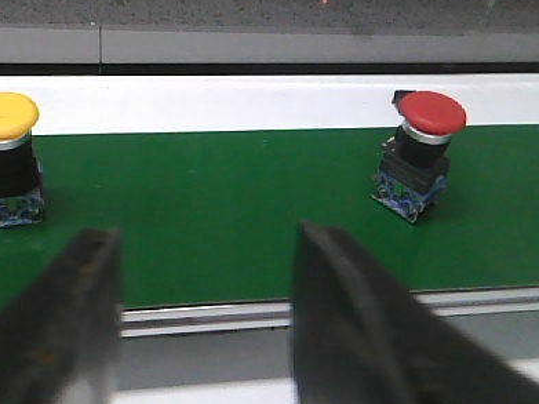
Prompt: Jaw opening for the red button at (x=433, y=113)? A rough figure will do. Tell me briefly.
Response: About 0.04 metres.

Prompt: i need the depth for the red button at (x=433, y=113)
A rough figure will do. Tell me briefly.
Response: About 0.40 metres from the camera.

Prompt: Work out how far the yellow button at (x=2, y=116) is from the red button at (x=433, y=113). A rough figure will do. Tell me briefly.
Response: ~0.25 metres

